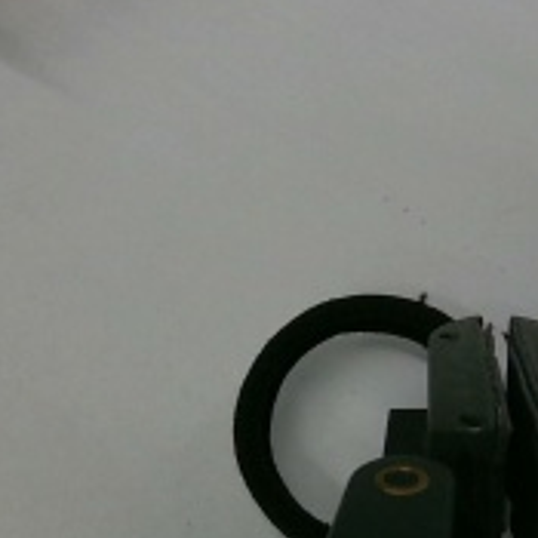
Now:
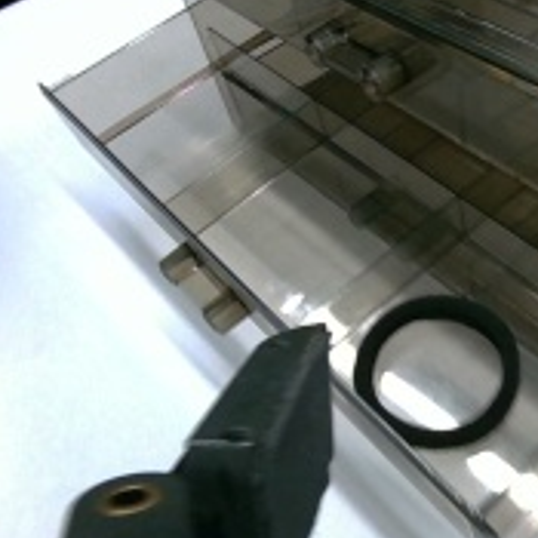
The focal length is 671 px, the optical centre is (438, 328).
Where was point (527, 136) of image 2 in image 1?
out of view
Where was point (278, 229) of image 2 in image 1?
out of view
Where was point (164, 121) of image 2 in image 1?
out of view
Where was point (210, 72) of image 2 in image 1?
out of view
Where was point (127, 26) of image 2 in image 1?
out of view
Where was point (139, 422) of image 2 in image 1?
out of view
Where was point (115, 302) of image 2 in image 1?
out of view
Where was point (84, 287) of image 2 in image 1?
out of view
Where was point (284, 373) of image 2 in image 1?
on the gripper
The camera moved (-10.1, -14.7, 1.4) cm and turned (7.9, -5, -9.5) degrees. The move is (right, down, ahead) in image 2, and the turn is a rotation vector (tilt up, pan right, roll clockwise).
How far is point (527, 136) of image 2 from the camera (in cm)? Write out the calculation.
Match in image 1: out of view, so can't triangulate
Estimated depth ≈ 16.0 cm
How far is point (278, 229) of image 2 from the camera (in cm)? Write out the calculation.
Match in image 1: out of view, so can't triangulate
Estimated depth ≈ 27.6 cm
